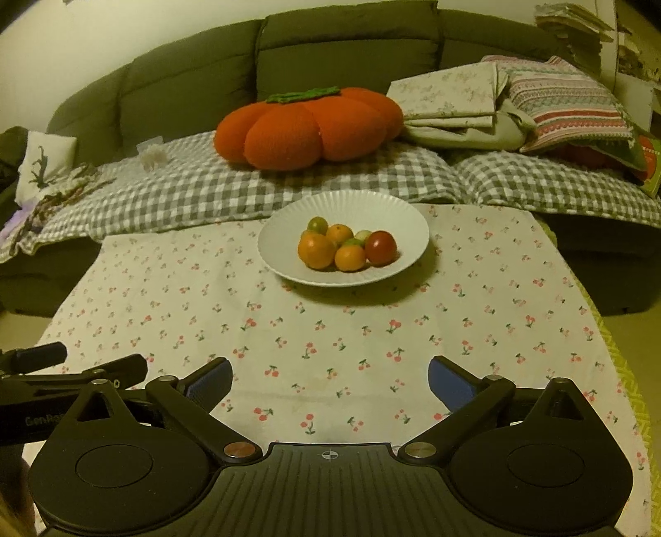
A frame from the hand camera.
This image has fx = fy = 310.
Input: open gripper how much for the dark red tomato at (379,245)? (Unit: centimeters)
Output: 3.5
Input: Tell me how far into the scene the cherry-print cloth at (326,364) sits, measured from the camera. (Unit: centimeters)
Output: 28.3
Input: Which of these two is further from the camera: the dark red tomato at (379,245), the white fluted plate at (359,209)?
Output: white fluted plate
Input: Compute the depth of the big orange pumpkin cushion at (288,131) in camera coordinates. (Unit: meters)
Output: 0.433
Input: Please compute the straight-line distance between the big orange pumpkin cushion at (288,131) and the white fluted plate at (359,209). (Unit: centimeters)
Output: 16.7
